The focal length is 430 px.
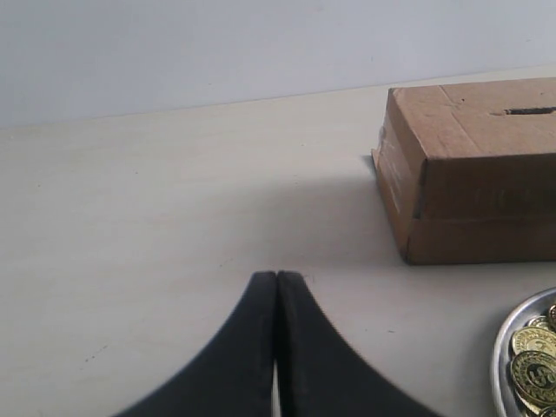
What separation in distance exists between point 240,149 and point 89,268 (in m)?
0.238

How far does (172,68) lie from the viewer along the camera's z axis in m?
0.640

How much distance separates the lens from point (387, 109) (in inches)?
16.15

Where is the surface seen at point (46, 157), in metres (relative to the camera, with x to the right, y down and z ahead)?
(-0.310, -0.043, 0.582)

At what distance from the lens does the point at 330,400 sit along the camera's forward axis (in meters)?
0.062

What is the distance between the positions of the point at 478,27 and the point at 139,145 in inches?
20.82

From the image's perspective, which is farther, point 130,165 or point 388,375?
point 130,165

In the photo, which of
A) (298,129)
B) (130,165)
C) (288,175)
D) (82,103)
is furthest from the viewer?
(82,103)

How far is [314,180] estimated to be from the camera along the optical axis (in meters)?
0.485

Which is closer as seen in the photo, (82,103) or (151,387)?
(151,387)

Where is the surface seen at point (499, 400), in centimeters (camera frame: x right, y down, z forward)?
(12.9, 12.2, 25.0)

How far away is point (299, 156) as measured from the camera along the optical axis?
0.529 meters

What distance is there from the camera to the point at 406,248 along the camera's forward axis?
35.5 cm

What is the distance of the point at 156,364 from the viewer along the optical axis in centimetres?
30.8

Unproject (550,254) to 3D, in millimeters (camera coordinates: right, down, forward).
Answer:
(221, 53, 348)

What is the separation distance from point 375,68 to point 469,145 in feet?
1.298

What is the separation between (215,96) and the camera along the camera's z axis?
2.210 ft

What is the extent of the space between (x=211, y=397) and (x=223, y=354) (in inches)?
0.53

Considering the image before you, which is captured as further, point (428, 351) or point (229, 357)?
point (428, 351)

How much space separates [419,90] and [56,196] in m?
0.414

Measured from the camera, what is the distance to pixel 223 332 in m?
0.084

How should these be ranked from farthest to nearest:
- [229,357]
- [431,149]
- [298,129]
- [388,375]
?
[298,129] > [431,149] > [388,375] > [229,357]

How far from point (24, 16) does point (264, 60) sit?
0.329m
